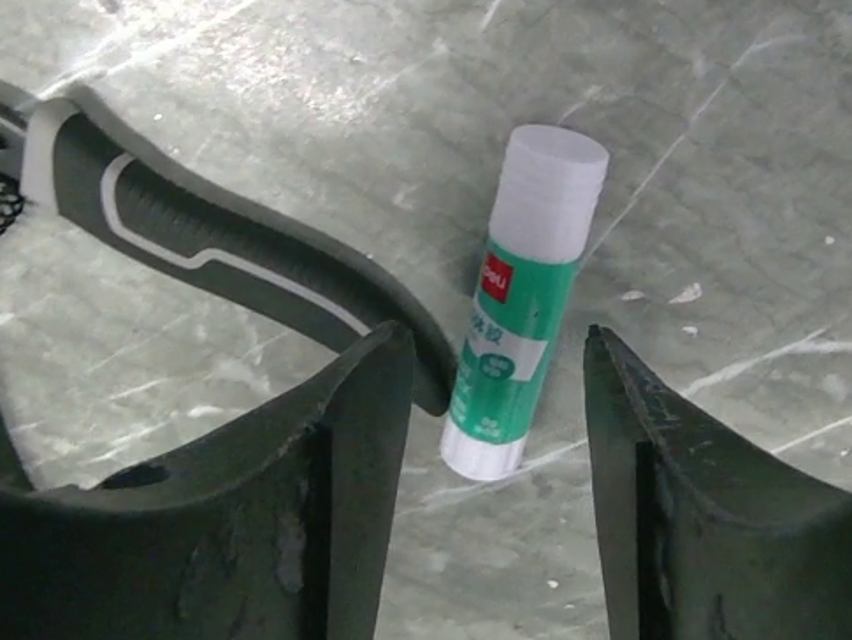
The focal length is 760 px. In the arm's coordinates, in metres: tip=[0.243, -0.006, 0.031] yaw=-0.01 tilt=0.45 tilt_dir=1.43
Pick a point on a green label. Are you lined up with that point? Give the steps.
Green label: at (520, 298)
Spot straight below the gripper: (495, 317)
Offset right in the picture ≈ 0.006 m
Offset up in the picture ≈ 0.005 m
Picture right, in the arm's axes = (cos(yaw), sin(yaw)) = (cos(-0.01), sin(-0.01)) = (1.000, -0.010)
Picture up, in the arm's axes = (-sin(yaw), cos(yaw)) = (0.010, 1.000)
Move = offset right · picture right + offset up · picture up = 0.006 · (1.000, -0.010) + 0.005 · (0.010, 1.000) = (0.006, 0.005) m
Goal = tip + move = (0.243, -0.006) + (0.006, 0.005) = (0.249, -0.001) m
Length of the move = √(0.006² + 0.005²) = 0.008 m
Lined up (within 0.02 m)? 0.008 < 0.02, so yes
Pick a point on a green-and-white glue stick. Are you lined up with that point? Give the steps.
Green-and-white glue stick: at (552, 178)
Spot straight below the gripper: (495, 317)
Offset right in the picture ≈ 0.012 m
Offset up in the picture ≈ 0.030 m
Picture right, in the arm's axes = (cos(yaw), sin(yaw)) = (cos(-0.01), sin(-0.01)) = (1.000, -0.010)
Picture up, in the arm's axes = (-sin(yaw), cos(yaw)) = (0.010, 1.000)
Move = offset right · picture right + offset up · picture up = 0.012 · (1.000, -0.010) + 0.030 · (0.010, 1.000) = (0.012, 0.030) m
Goal = tip + move = (0.243, -0.006) + (0.012, 0.030) = (0.255, 0.024) m
Length of the move = √(0.012² + 0.030²) = 0.032 m
Lined up (within 0.02 m)? 0.032 ≥ 0.02, so no
